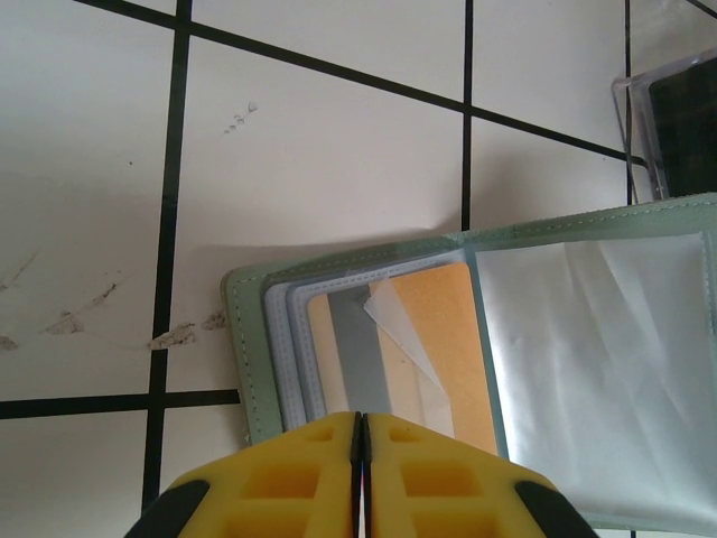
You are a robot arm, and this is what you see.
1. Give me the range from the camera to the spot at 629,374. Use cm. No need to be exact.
13 cm
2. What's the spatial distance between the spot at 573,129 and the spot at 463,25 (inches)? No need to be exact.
3 in
